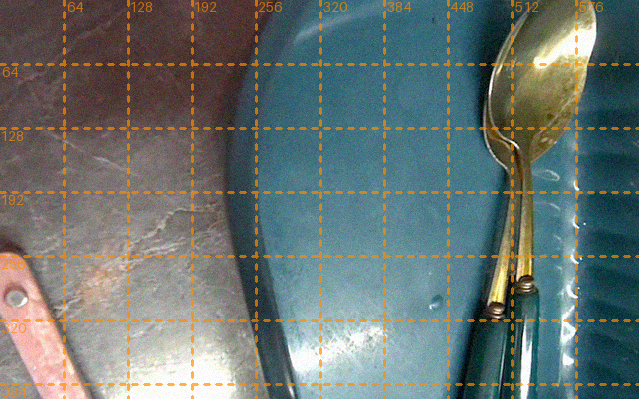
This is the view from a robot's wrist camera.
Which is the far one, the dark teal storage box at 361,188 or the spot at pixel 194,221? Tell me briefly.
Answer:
The dark teal storage box at 361,188 is farther.
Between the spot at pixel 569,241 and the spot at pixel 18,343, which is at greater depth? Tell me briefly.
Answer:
It would be the spot at pixel 569,241.
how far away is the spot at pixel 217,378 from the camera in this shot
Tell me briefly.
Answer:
Estimated at 6.2 inches.
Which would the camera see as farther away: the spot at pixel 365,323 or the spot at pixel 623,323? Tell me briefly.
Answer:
My answer is the spot at pixel 623,323.
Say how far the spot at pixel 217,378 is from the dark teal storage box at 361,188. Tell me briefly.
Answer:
My estimate is 3.2 inches.
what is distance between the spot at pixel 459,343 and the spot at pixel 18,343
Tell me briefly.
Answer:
I'd say 6.5 inches.
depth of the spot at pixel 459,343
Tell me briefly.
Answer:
Approximately 7.9 inches.
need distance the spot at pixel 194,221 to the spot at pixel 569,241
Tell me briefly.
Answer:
Approximately 6.3 inches.
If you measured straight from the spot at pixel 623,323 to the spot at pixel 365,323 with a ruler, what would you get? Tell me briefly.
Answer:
I'd say 4.5 inches.
